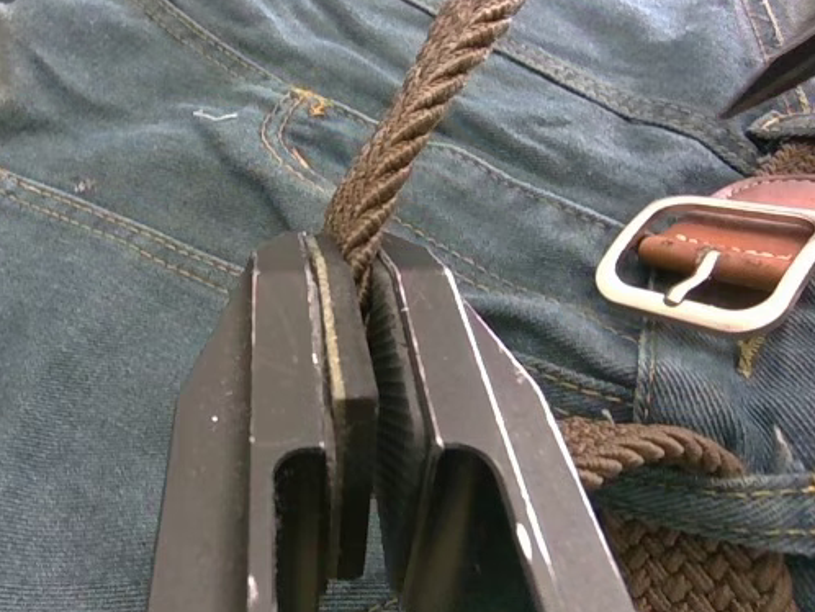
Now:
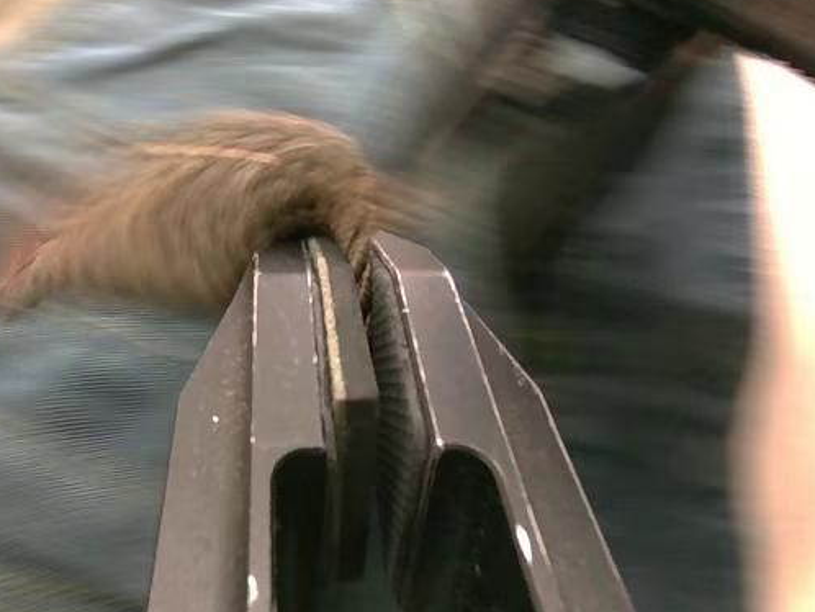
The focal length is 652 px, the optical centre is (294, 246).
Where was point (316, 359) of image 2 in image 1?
moved
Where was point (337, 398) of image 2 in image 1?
on the gripper
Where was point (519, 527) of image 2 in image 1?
on the gripper
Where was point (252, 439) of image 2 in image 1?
on the gripper
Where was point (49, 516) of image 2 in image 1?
hidden
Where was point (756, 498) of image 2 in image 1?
out of view
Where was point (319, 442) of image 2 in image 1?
on the gripper
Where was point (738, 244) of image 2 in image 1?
out of view
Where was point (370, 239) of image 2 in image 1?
moved
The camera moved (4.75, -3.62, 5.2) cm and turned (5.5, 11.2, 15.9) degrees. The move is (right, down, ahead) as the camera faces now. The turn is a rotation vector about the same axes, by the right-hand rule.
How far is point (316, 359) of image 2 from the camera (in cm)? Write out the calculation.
In image 1: it moved, so can't triangulate
Estimated depth ≈ 6.5 cm
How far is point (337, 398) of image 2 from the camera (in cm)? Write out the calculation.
In image 1: it moves with the camera, so can't triangulate
Estimated depth ≈ 6.2 cm
